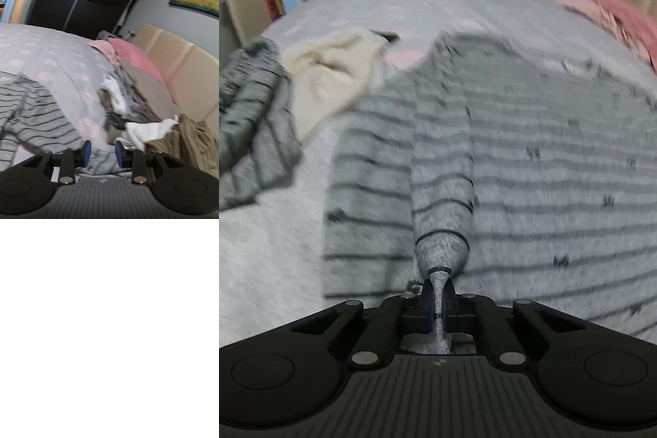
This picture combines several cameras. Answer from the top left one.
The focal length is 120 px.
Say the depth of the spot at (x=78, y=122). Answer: about 0.38 meters
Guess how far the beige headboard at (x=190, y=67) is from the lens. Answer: about 0.80 meters
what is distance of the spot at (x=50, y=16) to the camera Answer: about 1.62 meters
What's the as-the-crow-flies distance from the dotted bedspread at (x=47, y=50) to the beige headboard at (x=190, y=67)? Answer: about 1.01 meters
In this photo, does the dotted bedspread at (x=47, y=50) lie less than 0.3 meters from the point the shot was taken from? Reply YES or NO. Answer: NO
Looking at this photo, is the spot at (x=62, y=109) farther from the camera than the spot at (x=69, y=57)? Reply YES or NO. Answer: NO
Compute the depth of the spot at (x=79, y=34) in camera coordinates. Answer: about 2.04 meters
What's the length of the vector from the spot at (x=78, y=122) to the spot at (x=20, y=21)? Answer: about 2.40 meters
